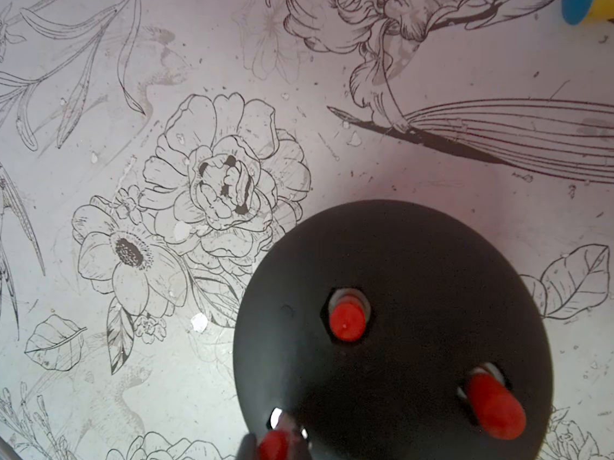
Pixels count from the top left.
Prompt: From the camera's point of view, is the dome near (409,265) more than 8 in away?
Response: no

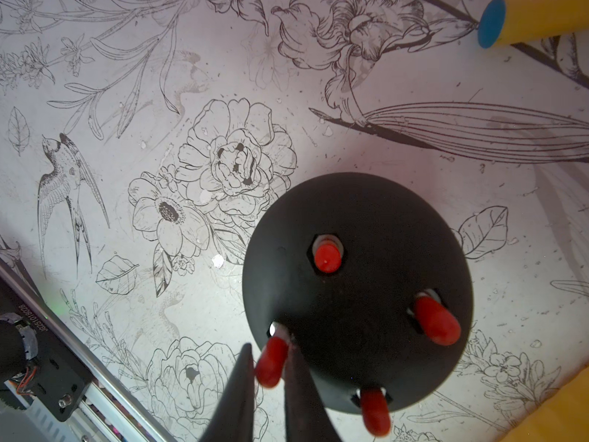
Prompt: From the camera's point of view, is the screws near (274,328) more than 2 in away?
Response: yes

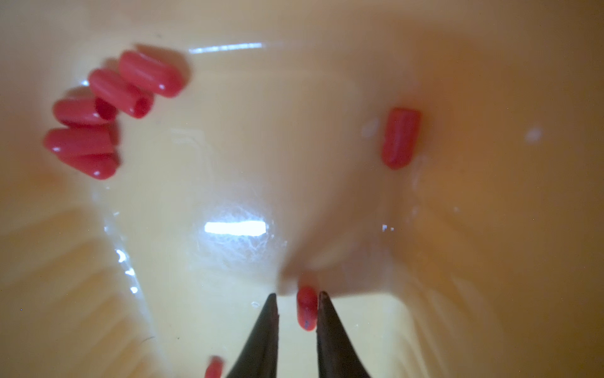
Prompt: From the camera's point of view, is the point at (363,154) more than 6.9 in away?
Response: no

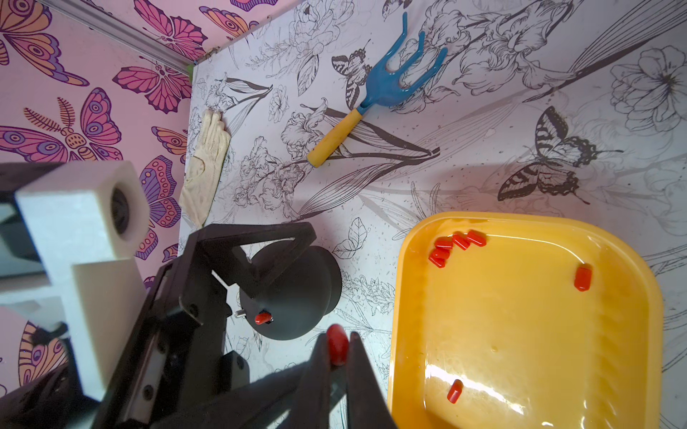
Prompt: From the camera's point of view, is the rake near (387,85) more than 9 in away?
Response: yes

